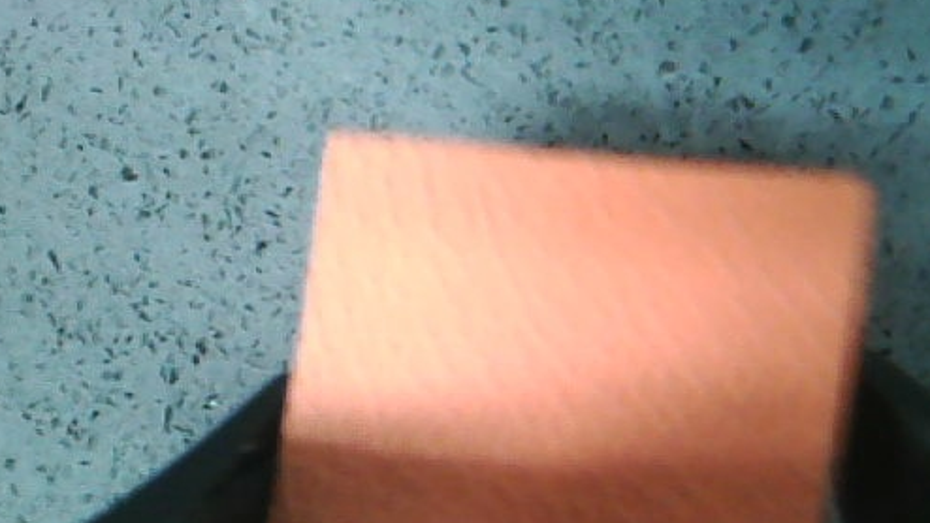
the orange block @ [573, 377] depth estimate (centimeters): 9.6
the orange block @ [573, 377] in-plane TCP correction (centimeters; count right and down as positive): [-0.1, -1.8]
